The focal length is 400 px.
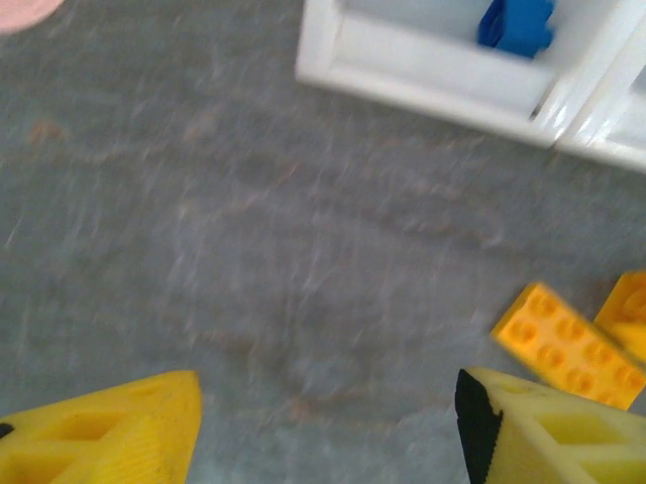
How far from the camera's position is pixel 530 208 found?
0.650 feet

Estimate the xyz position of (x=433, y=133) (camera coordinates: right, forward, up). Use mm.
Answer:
(59, 203, 56)

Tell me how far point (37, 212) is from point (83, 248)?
0.029 metres

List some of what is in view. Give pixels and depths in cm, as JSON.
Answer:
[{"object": "yellow brick", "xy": [566, 343], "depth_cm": 17.7}]

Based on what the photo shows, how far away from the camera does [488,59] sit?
160mm

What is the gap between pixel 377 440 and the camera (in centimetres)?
17.6

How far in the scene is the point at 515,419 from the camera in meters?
0.066

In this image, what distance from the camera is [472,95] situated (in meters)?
0.169

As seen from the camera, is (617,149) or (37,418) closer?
(37,418)

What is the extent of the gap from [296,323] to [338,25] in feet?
0.422

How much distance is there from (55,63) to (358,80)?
0.155 meters

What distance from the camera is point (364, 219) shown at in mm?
193

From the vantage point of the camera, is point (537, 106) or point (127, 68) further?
point (127, 68)

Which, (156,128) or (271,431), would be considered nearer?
(271,431)

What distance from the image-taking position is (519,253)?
7.64 inches

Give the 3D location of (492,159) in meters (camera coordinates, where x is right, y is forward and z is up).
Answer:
(0.089, 0.202, 0.042)

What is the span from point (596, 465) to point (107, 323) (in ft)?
0.601

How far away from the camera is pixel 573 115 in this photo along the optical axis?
16.5 centimetres
